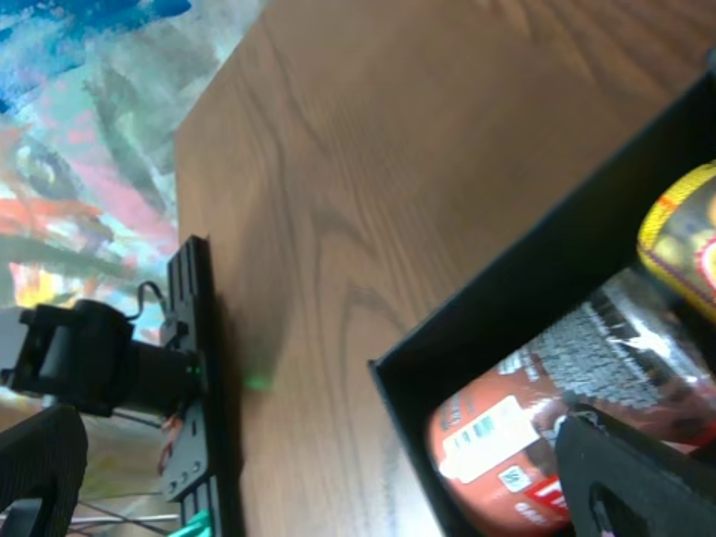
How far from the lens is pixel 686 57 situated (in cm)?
27.0

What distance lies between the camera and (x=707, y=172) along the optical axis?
0.192m

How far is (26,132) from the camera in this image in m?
0.812

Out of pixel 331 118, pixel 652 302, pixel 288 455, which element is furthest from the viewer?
pixel 331 118

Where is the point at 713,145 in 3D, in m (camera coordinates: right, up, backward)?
(0.138, 0.048, -0.199)

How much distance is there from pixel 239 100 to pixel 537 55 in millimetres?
471

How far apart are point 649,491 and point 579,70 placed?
0.982 ft

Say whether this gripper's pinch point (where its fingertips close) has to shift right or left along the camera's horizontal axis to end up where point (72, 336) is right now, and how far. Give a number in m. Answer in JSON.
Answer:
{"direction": "left", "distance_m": 0.221}

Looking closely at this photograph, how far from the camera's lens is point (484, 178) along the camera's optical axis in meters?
0.334

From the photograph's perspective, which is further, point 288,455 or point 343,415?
point 288,455

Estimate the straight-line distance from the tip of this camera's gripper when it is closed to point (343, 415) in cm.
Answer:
25.9

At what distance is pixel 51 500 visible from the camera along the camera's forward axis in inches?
3.11

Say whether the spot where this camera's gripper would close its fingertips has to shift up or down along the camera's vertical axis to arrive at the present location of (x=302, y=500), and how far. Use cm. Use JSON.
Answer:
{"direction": "down", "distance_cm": 13.1}

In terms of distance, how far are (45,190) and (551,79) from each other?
3.080ft

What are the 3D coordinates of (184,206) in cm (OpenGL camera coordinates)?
(-25.7, 9.1, -69.4)

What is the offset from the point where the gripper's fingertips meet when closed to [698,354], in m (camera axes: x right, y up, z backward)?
(0.115, 0.007, -0.066)

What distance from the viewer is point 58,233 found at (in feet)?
3.211

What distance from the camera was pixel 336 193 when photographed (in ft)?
1.462

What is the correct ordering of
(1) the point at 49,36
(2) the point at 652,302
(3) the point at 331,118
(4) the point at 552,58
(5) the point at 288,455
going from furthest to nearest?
(1) the point at 49,36
(3) the point at 331,118
(5) the point at 288,455
(4) the point at 552,58
(2) the point at 652,302

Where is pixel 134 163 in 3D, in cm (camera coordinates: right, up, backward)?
(-44.0, 20.7, -91.7)

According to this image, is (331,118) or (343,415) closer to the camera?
(343,415)

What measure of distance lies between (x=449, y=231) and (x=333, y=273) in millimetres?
112

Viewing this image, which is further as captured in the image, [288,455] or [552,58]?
[288,455]

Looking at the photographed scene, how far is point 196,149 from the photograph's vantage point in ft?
2.458

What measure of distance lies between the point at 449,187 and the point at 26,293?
111.0 centimetres

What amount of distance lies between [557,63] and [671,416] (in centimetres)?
24.7

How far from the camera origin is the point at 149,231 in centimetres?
104.2
